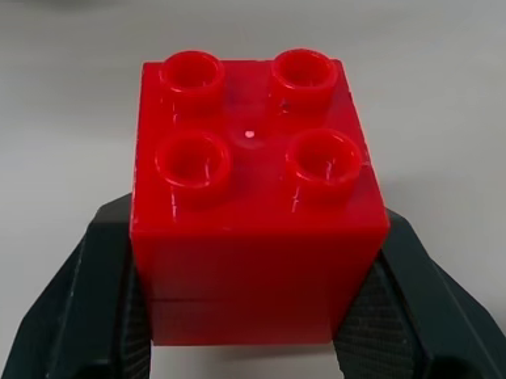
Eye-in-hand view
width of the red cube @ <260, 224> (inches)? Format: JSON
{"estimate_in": 1.3}

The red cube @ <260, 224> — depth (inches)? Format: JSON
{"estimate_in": 2.5}

